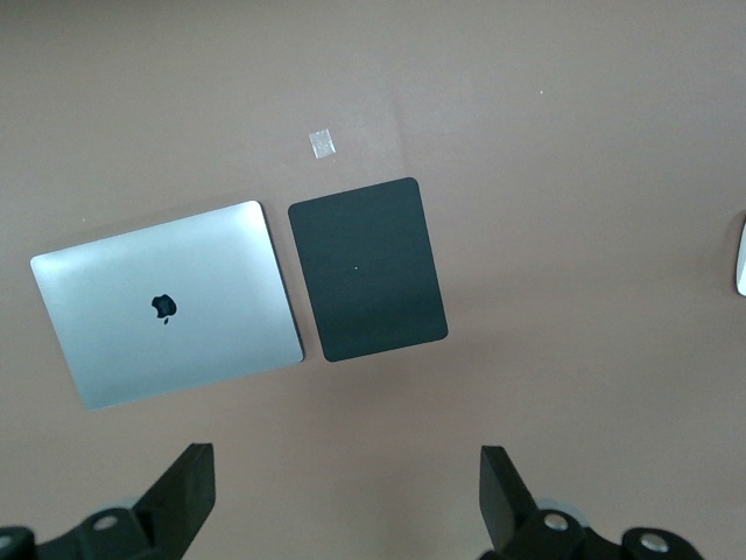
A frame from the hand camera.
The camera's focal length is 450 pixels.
Lining my fingers up with the small white scrap seen at <322, 142> takes a sideways move of 2 inches to the left.
To be level with the small white scrap seen at <322, 142>, the gripper must still advance 15 inches.
